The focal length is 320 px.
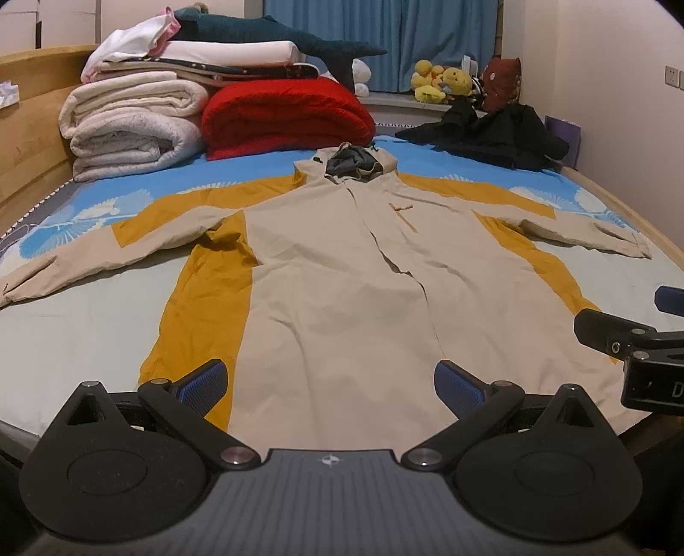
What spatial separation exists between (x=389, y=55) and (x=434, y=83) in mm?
625

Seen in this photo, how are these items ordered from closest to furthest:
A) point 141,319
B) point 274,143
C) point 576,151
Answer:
1. point 141,319
2. point 274,143
3. point 576,151

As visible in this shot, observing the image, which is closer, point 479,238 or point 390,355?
point 390,355

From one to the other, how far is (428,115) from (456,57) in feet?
3.114

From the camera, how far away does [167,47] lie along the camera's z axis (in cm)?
79.5

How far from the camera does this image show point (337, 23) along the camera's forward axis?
1.580 meters

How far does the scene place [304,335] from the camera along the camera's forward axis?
32.7cm

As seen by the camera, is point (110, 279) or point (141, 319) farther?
point (110, 279)

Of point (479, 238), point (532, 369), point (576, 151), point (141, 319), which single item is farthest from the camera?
point (576, 151)

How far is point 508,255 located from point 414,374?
1.066ft

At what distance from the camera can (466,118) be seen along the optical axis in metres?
1.120

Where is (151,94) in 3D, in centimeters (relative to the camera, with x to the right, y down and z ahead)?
(-63.8, -66.6, 81.6)

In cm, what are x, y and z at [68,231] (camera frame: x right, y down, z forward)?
(-68.1, -13.9, 58.5)

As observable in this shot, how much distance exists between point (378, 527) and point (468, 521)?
0.051 feet

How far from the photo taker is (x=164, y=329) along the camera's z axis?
1.040 feet

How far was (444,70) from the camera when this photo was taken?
1.388 meters

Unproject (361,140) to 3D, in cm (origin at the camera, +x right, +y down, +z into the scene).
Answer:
(9.0, -49.9, 100.1)

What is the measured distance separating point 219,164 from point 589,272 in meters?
1.043

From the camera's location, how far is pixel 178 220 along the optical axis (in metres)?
0.522

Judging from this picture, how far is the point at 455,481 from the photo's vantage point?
0.167 ft

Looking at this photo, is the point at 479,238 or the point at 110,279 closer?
the point at 110,279

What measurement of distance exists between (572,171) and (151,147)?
5.200 feet

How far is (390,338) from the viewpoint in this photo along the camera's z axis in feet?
1.051
